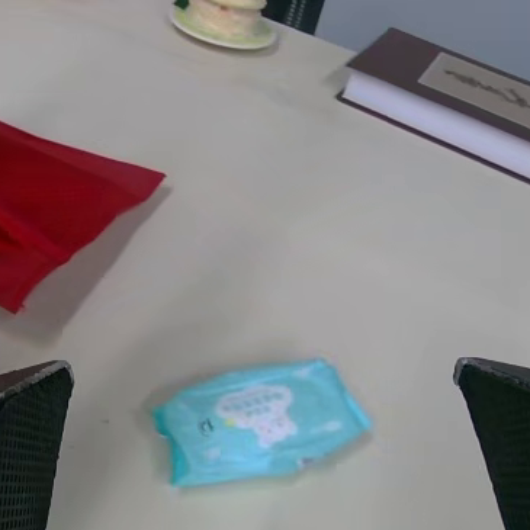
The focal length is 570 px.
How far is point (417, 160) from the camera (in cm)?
52.3
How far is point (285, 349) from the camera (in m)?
0.328
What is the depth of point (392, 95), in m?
0.553
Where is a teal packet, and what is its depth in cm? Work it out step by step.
Location: (262, 421)
Edge pixels: (253, 369), (271, 475)
Apparent span = sqrt((271 - 253)^2 + (475 - 369)^2) = 108 px
Physical span: about 5.1 cm
Distance from the camera = focal length * physical span / apparent span = 570 * 5.1 / 108 = 26.9 cm
